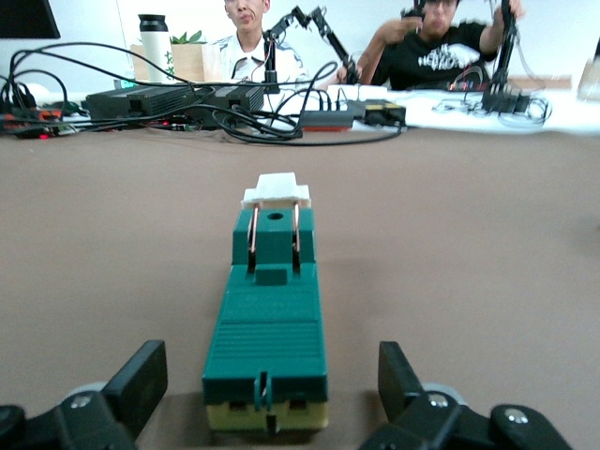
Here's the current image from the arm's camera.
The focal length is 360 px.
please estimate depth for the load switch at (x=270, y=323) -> 143 millimeters.
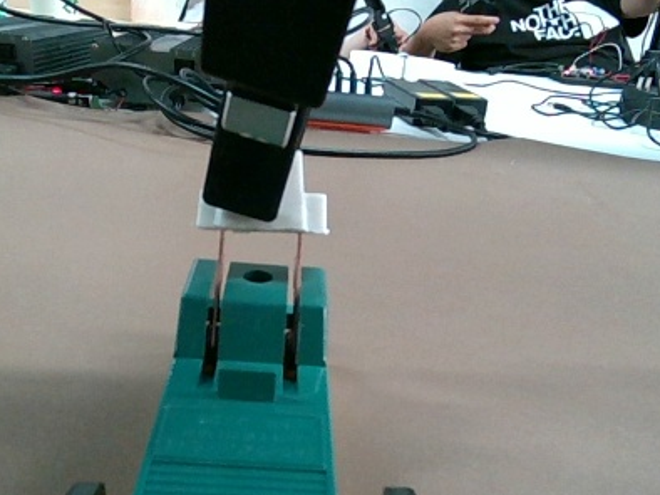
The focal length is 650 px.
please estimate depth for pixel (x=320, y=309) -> 177 millimeters.
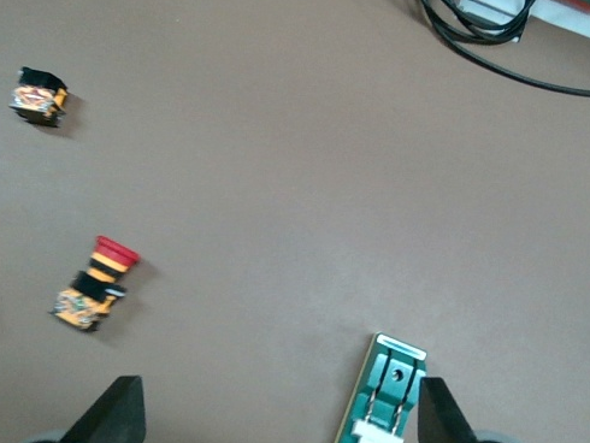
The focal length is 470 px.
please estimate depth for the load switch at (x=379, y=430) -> 337 millimeters.
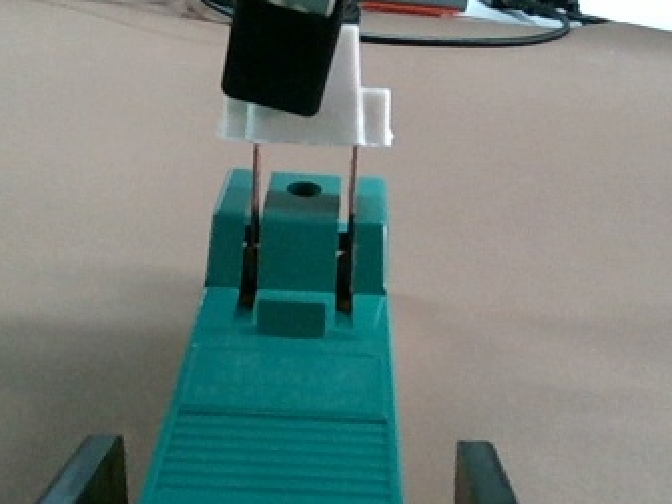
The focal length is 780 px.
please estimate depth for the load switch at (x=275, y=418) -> 143 millimeters.
